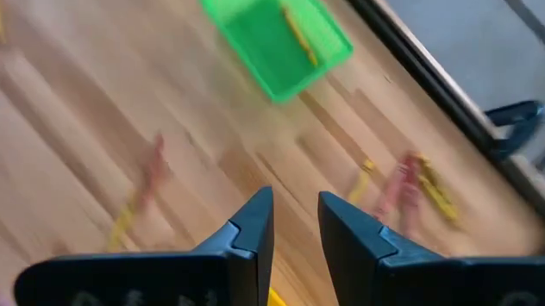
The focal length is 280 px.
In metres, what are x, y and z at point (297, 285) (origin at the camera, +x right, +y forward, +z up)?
(0.030, 0.339, -0.162)

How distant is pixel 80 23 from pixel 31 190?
0.680 ft

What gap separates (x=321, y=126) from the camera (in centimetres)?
36.0

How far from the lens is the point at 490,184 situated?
1.222 feet

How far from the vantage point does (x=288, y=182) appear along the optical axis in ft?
1.148

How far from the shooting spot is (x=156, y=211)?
0.332 m

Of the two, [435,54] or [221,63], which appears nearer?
[221,63]

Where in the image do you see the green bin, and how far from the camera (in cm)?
(276, 40), 36.2 cm

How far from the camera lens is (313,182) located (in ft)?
1.157

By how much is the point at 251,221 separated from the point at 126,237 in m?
0.309

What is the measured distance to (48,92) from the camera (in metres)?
0.334

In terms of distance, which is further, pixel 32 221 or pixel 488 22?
pixel 488 22

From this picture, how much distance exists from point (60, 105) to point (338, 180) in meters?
0.349

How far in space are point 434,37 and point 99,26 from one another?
1.464m

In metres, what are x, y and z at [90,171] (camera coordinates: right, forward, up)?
(-0.214, 0.330, -0.022)

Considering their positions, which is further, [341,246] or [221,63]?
[221,63]

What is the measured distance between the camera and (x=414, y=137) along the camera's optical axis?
37.0 centimetres

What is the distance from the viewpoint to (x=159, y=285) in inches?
1.46
